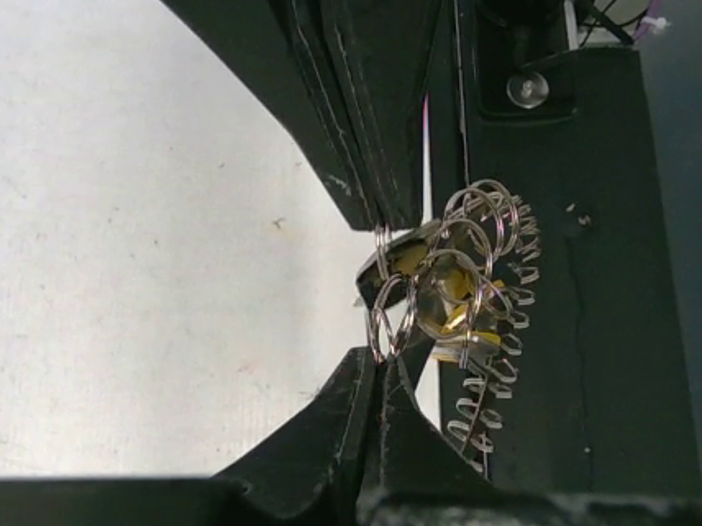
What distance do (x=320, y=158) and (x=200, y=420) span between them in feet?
1.045

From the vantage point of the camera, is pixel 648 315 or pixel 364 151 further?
pixel 648 315

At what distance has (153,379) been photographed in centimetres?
42.8

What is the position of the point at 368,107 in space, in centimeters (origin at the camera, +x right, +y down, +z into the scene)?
(0.3, -2.9, 12.3)

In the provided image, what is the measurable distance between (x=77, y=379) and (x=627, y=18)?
471mm

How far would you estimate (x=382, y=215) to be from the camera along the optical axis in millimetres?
155

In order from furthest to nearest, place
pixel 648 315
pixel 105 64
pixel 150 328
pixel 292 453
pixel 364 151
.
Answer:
pixel 105 64 > pixel 150 328 > pixel 648 315 > pixel 364 151 > pixel 292 453

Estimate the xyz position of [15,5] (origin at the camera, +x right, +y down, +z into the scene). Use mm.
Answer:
(-262, -201, 530)

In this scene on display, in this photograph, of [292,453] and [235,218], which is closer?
[292,453]

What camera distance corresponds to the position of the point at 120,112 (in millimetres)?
492

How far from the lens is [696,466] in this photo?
0.378 meters

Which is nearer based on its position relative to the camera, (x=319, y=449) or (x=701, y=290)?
(x=319, y=449)

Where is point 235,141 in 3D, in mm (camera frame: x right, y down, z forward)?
(-83, -87, 477)

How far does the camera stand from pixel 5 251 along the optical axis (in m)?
0.465

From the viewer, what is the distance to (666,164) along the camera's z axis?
0.443 metres

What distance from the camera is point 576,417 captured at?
1.292ft

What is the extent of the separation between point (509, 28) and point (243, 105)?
203mm

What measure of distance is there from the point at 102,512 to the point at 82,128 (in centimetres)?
50.5

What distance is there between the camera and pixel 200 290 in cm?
44.4

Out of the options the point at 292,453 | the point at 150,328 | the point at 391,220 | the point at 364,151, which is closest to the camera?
the point at 292,453

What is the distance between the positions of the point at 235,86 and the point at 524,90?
21.2cm

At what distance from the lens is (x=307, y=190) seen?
0.461 metres
